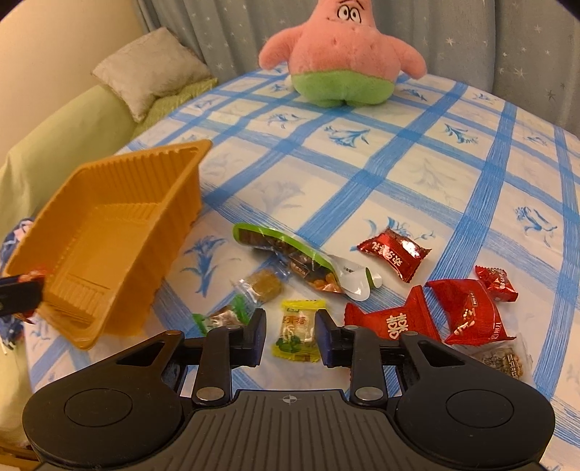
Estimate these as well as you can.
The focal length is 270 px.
The z-distance from the camera to the spot at <409, 116> is 13.2 inches.
Measured from the camera, the farther of the spot at <268, 38> and the spot at <160, 257> is the spot at <268, 38>.
In this image, the depth of the spot at <243, 194> is roughly 11.3 inches.
From the camera's viewpoint, the closer of the spot at <70, 349> and the spot at <316, 135> is the spot at <70, 349>.
The Euclidean distance from the spot at <70, 349> to the spot at <243, 194> measures 10.1 inches.
The spot at <160, 257> and the spot at <409, 116> are 14.6 inches apart.
The distance from the camera to the spot at <233, 304> is 7.5 inches.
Going straight from the spot at <268, 38> to the spot at <233, 304> covers 37.3 inches.
